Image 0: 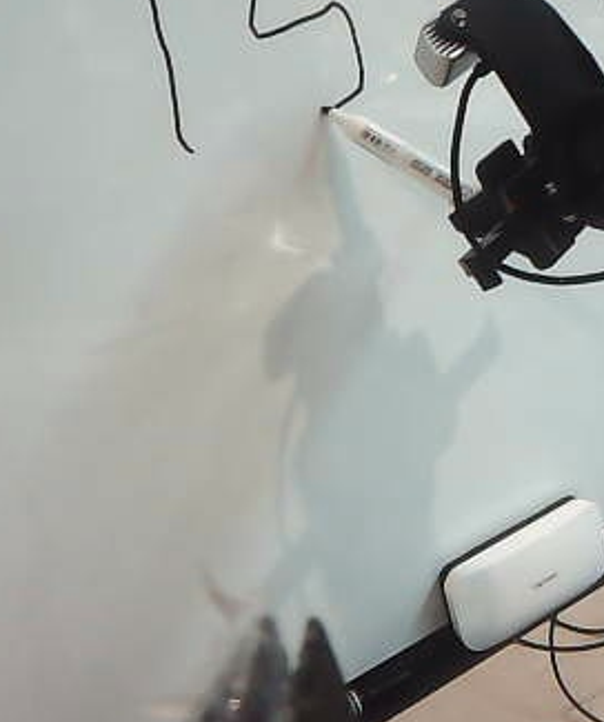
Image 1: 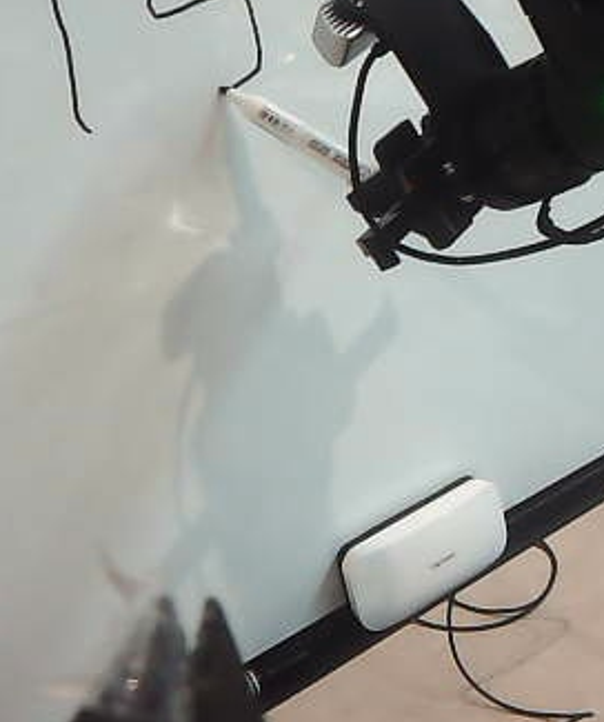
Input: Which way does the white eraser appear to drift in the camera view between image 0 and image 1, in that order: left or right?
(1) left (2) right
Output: 1
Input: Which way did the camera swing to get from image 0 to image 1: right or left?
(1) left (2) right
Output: 2
